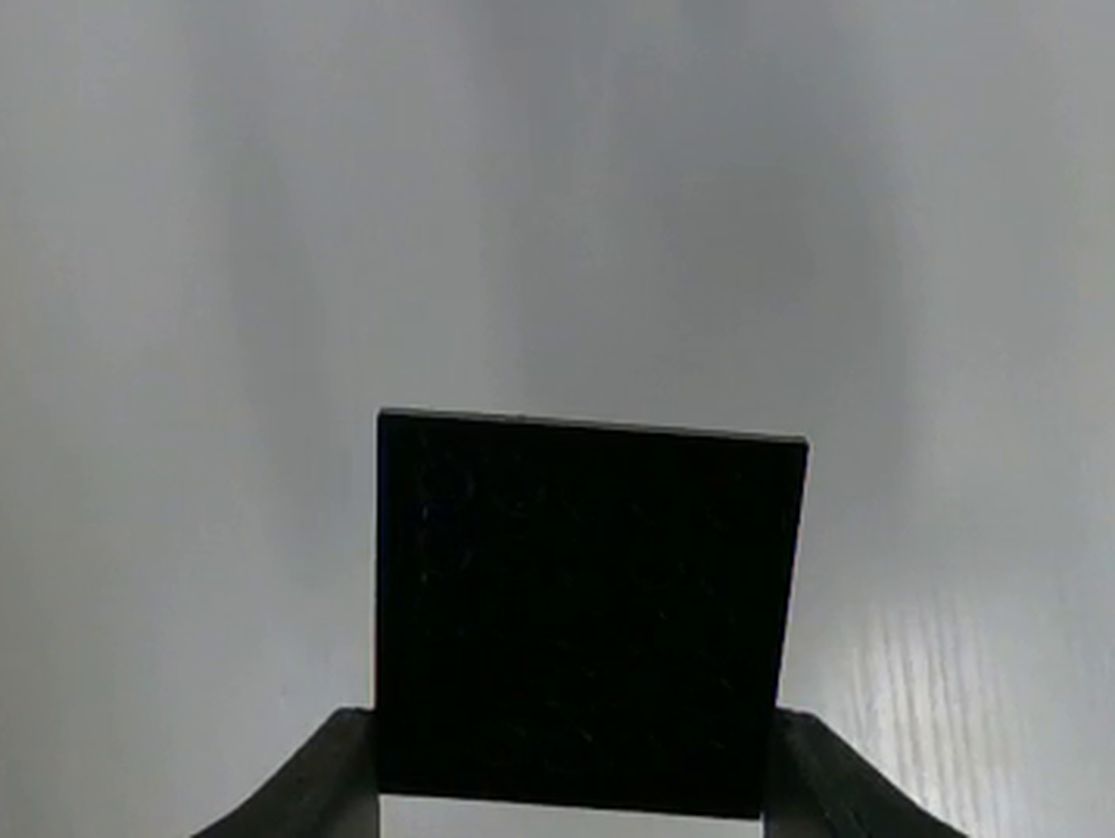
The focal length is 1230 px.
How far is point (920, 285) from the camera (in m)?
0.338
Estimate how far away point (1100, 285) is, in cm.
33.0
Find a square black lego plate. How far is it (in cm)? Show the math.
Pixel: (583, 577)
Opposite edges: (377, 600), (784, 630)
Size in the image = √((784 − 377)² + (630 − 600)²) = 408 px
Actual size ≈ 4.8 cm
Depth = focal length × actual size / size in the image = 1230 × 4.8 / 408 = 14.5 cm
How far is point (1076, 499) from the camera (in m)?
0.338
